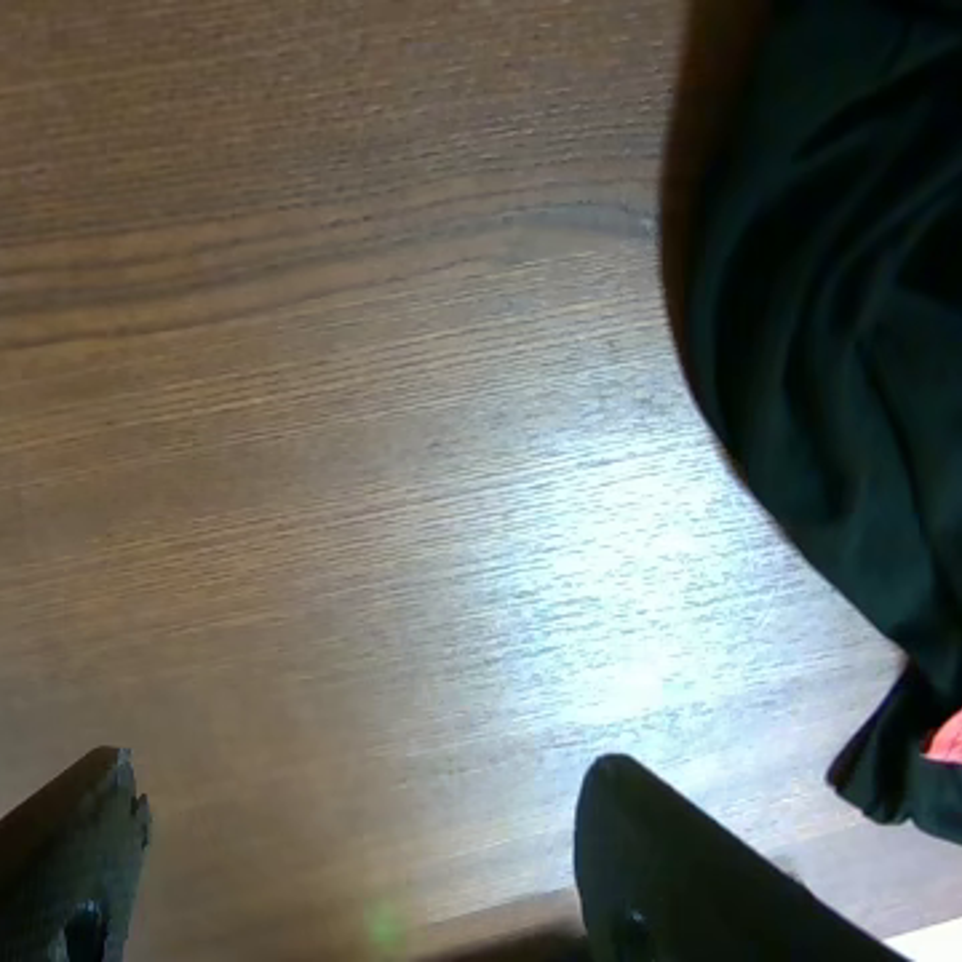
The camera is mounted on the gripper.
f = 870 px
Operator: Would moving the gripper 43 cm in its pointing direction leave it still before the dark cloth at x=960, y=129?
Robot: Nope
Operator: how much to move the arm left or right and up or down so it lines up with the dark cloth at x=960, y=129
Answer in centimeters.
Robot: 16.4 right, 6.1 up
